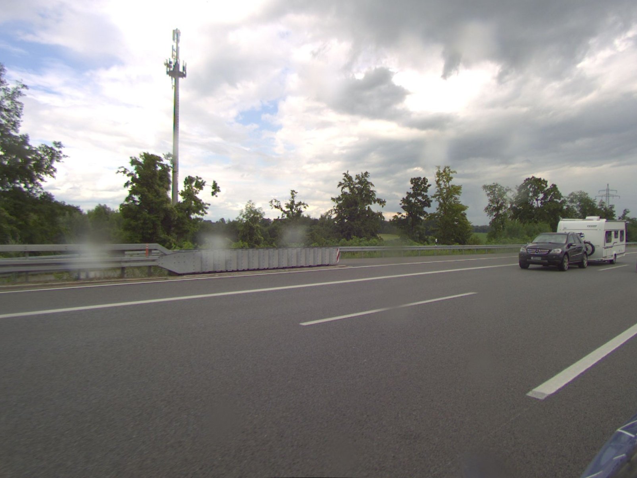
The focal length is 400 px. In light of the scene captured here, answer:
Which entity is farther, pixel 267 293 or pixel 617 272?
pixel 617 272

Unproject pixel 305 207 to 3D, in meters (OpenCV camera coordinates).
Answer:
(-1.22, -2.85, 37.58)

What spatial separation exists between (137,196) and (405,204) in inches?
1057

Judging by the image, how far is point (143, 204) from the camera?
91.3 feet

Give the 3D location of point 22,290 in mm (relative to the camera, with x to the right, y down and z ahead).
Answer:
(-7759, 1302, 10262)

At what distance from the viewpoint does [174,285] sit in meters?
11.5

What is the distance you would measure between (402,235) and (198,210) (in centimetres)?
2286

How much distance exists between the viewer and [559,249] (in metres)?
17.8

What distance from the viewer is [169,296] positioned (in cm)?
950

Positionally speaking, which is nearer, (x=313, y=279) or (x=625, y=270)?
(x=313, y=279)

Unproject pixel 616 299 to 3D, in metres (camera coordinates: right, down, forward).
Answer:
(6.97, 1.36, 9.37)

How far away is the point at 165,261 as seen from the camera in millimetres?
13814

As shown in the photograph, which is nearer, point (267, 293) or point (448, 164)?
point (267, 293)

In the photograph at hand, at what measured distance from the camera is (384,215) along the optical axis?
1902 inches

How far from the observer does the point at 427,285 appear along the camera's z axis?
1195cm

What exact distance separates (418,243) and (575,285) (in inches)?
1057

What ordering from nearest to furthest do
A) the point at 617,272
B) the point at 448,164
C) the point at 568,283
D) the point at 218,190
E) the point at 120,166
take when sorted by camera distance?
the point at 568,283
the point at 617,272
the point at 120,166
the point at 218,190
the point at 448,164

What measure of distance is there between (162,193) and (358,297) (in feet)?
77.6

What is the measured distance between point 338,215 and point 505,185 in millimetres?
42453

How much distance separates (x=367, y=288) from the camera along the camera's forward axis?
11177mm

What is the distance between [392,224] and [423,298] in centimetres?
3706

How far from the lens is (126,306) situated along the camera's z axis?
8.12m

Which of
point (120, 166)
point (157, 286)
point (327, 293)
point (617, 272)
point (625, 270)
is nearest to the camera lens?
point (327, 293)
